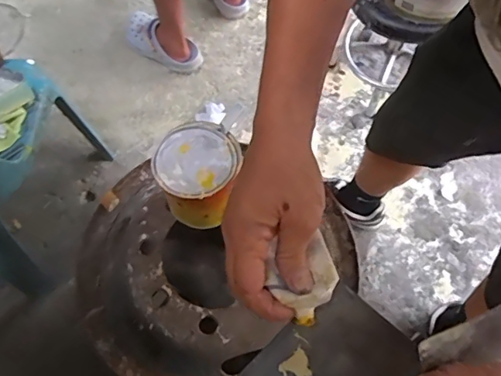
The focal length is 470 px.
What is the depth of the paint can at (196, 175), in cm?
93.1
